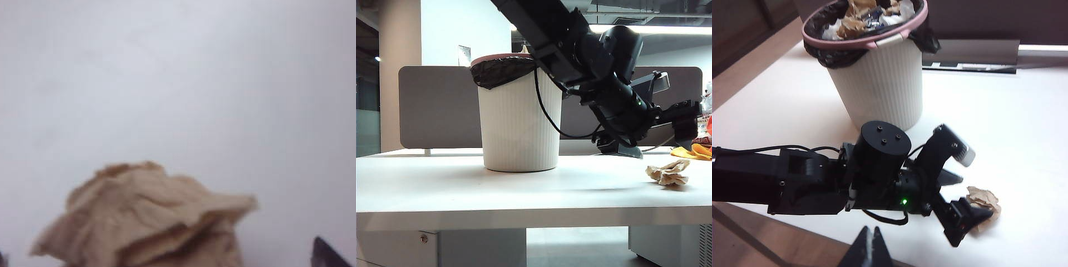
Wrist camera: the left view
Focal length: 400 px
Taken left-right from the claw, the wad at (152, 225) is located 4 millimetres left.
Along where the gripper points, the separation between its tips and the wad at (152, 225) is 23 millimetres.
